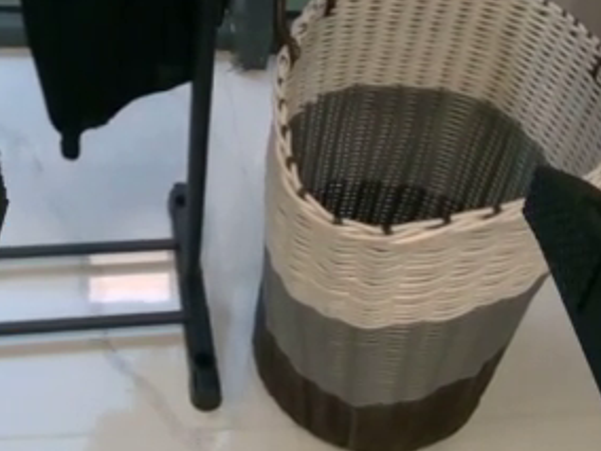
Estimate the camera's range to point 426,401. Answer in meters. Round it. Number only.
0.79
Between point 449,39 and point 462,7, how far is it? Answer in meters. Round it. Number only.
0.04
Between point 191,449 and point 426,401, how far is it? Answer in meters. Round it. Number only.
0.29
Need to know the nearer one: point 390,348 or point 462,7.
point 390,348
